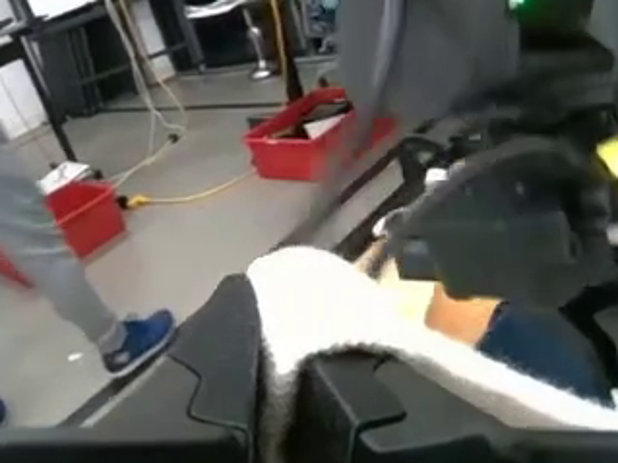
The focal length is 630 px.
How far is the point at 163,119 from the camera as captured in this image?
4435 mm

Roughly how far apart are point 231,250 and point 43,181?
147.0cm

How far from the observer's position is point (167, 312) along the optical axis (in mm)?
2125

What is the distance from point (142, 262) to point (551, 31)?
2.499 meters

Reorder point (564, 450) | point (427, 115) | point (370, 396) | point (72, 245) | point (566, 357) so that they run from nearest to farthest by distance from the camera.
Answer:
point (564, 450) < point (370, 396) < point (427, 115) < point (566, 357) < point (72, 245)

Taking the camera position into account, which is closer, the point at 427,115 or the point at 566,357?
the point at 427,115

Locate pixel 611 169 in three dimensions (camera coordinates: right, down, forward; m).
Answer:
(0.103, -0.022, 0.239)

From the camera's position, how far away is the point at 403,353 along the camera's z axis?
76 mm

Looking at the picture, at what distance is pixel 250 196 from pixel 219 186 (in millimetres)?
241

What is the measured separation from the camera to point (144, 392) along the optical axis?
0.206 ft

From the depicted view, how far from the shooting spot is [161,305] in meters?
2.246

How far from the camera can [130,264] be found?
259.7 cm

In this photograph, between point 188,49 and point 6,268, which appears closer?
point 6,268

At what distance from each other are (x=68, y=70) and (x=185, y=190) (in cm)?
241.7

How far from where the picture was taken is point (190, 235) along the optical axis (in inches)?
106.06

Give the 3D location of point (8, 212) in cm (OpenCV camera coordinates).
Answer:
(-77.9, -4.8, 151.8)

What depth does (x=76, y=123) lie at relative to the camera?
16.266 ft

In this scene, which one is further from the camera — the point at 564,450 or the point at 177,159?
the point at 177,159

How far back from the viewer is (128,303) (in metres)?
2.319

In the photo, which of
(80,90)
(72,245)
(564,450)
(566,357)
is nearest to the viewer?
(564,450)

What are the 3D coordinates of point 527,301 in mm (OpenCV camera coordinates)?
(76, 24, 244)

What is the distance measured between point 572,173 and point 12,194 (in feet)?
5.066

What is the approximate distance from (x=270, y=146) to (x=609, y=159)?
2717 mm
